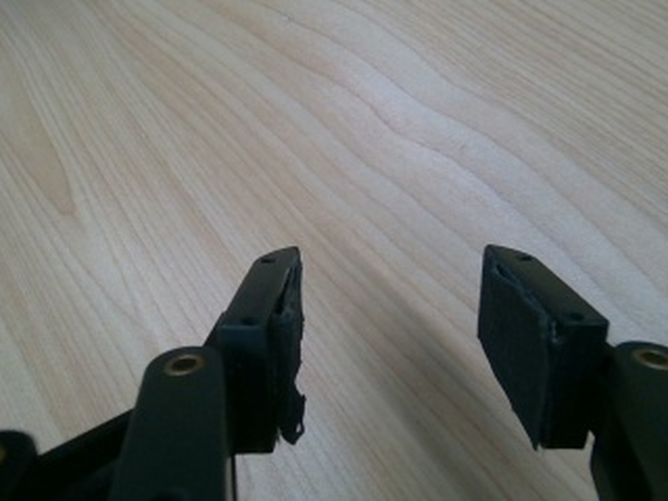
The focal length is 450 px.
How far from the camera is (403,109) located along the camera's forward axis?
0.521 feet

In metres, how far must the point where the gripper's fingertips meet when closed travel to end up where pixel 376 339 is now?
0.03

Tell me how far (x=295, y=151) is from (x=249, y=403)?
0.11 metres

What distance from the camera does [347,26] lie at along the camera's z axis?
0.17 m

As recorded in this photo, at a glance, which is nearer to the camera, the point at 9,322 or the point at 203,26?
the point at 9,322

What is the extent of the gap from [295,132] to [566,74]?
0.10m

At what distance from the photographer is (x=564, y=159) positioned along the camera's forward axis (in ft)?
0.47

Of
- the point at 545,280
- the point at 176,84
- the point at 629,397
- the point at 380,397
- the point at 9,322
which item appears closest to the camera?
the point at 629,397

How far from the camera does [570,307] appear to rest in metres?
0.07

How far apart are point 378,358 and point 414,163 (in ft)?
0.21

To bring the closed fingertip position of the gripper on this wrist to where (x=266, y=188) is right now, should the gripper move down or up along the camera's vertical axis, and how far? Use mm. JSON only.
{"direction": "up", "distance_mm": 30}

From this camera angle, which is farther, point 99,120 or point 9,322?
point 99,120

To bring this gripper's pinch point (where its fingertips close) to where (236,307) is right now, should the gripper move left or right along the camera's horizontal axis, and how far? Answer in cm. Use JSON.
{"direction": "left", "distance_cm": 3.0}

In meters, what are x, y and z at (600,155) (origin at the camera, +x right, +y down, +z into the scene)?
(0.085, -0.030, 0.140)

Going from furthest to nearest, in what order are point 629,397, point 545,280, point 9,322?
point 9,322, point 545,280, point 629,397

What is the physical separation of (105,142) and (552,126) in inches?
6.44

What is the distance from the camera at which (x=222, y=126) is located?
6.72 inches

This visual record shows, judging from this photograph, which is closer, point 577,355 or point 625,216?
point 577,355

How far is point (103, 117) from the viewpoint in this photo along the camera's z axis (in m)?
0.18

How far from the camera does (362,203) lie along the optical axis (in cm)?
15.1

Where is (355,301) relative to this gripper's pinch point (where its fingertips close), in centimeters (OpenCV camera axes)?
(-0.7, 0.7, 2.9)

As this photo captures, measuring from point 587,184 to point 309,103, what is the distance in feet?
0.32

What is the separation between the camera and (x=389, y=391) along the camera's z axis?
130mm

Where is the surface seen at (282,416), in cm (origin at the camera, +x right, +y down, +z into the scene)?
(-0.9, 2.9, 7.9)

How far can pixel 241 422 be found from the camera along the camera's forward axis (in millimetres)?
76

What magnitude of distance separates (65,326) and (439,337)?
0.12 m

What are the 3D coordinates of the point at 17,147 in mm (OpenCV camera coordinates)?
(-126, -41, 186)
